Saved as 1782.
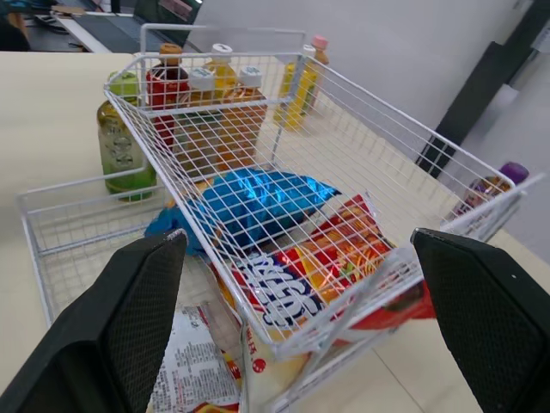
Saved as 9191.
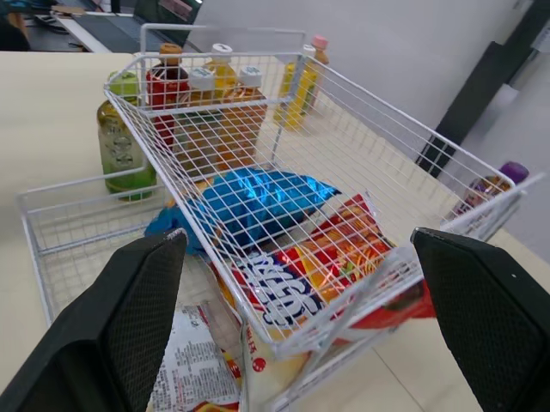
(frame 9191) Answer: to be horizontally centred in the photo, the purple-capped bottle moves left.
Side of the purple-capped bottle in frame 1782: right.
